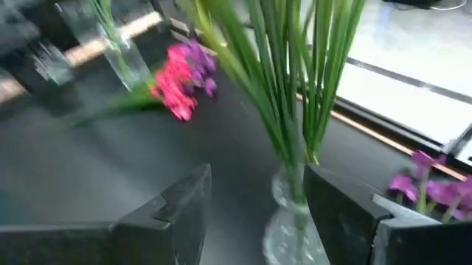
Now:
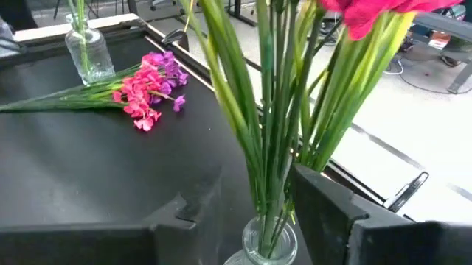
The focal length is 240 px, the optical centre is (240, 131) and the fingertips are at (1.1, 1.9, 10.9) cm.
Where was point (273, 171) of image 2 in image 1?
[285, 116]
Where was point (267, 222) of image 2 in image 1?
[294, 171]
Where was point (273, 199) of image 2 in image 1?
[293, 143]
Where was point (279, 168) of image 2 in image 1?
[290, 111]
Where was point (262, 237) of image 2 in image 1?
[293, 187]
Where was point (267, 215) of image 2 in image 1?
[292, 162]
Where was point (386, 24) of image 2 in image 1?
out of view
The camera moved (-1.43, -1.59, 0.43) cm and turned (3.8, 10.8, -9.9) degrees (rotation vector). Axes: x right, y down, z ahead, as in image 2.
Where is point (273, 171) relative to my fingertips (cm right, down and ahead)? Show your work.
In image 1: (285, 116)
Lens distortion: small
With the camera's turn undone = (285, 116) rotated by (-3.8, -10.8, 9.9) degrees = (240, 136)
Parallax in y = 136 - 171 = -35 px
Pixels from centre = 136 - 131 = 5 px
Depth = (focal length · move down - pixels from centre · move ahead) / parallax = (240 · (-1.59) - 5 · 0.43) / (-35) = (-381.6 - 2.15) / (-35) = -383.75 / (-35) = 11.0 cm
Right of the camera = (x - centre x) · depth / focal length = (273 - 240) · 11.0 / 240 = 1.5 cm
Down from the camera = (y - centre y) · depth / focal length = (171 - 131) · 11.0 / 240 = 1.8 cm
From the fingertips = (right, down, depth) - fingertips = (1.5, 1.8, 11.0) - (1.1, 1.9, 10.9) = (0.4, -0.1, 0.1) cm
Between the fingers? yes
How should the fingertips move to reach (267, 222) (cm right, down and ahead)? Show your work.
In image 1: (294, 171)
Lens distortion: small
With the camera's turn undone = (294, 171) rotated by (-3.8, -10.8, 9.9) degrees = (240, 191)
Parallax in y = 191 - 222 = -31 px
Pixels from centre = 191 - 131 = 60 px
Depth = (focal length · move down - pixels from centre · move ahead) / parallax = (240 · (-1.59) - 60 · 0.43) / (-31) = (-381.6 - 25.8) / (-31) = -407.4 / (-31) = 13.1 cm
Right of the camera = (x - centre x) · depth / focal length = (267 - 240) · 13.1 / 240 = 1.5 cm
Down from the camera = (y - centre y) · depth / focal length = (222 - 131) · 13.1 / 240 = 5.0 cm
From the fingertips = (right, down, depth) - fingertips = (1.5, 5.0, 13.1) - (1.1, 1.9, 10.9) = (0.4, 3.1, 2.2) cm
Between the fingers? no
